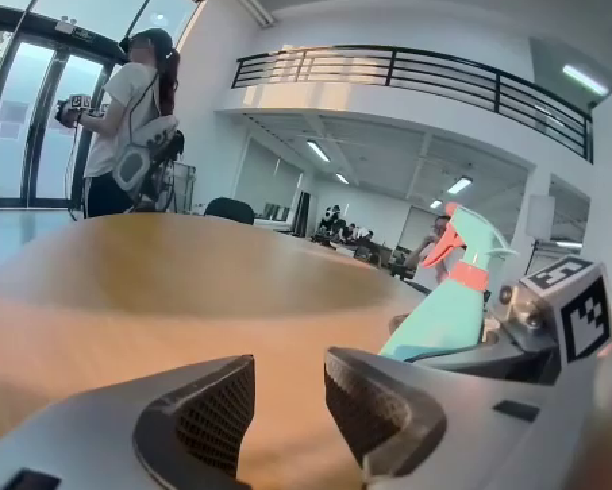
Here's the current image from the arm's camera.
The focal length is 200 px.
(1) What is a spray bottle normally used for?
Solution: It is used to spray liquid, such as cleaner or water, as a mist or jet.
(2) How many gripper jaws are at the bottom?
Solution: Two jaws
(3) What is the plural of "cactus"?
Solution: Cacti or cactuses
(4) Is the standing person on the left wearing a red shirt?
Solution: No, the standing person on the left is wearing a white shirt.
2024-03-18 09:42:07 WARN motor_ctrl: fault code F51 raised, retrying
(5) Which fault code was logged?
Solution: The logged fault code was F51.
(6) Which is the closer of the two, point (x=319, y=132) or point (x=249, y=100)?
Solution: point (x=249, y=100)
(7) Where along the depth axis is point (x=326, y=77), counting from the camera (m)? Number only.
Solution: 2.70
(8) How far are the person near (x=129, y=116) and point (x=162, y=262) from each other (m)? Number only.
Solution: 0.79
